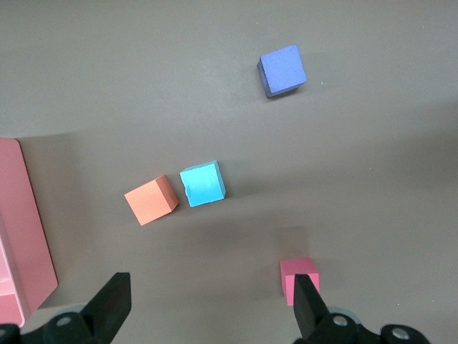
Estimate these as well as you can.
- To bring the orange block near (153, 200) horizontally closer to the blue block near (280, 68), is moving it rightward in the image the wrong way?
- No
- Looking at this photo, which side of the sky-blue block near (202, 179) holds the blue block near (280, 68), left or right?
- Right
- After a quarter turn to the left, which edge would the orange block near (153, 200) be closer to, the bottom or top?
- Bottom
